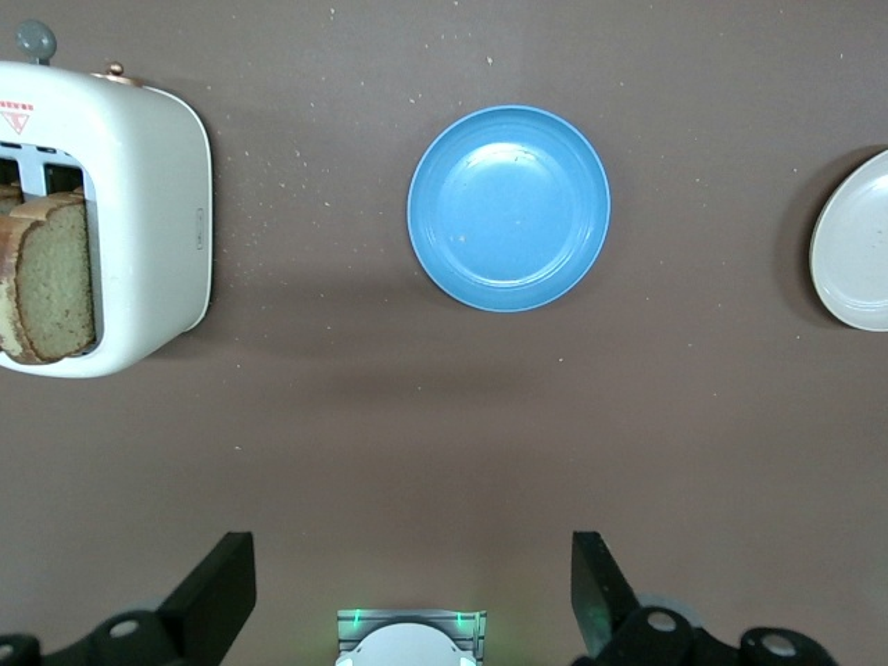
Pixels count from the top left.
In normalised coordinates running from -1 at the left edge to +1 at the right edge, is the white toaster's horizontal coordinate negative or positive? Negative.
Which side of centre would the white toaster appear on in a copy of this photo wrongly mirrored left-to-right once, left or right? Right.
